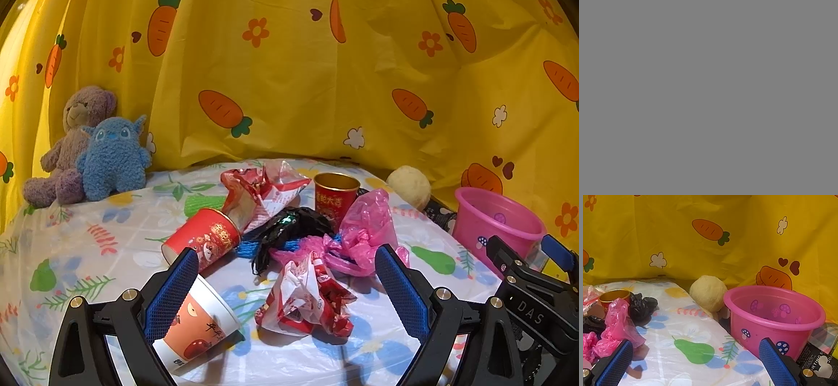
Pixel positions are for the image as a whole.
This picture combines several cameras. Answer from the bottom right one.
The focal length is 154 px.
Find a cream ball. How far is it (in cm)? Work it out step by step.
Pixel: (708, 293)
Opposite edges: (694, 281), (724, 305)
Size in the image = sqrt((724 - 694)**2 + (305 - 281)**2) = 38 px
Actual size ~ 14.1 cm
Distance = focal length * actual size / size in the image = 154 * 14.1 / 38 = 57.1 cm
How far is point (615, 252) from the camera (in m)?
0.482
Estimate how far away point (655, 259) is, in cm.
51.7
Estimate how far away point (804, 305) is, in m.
0.328
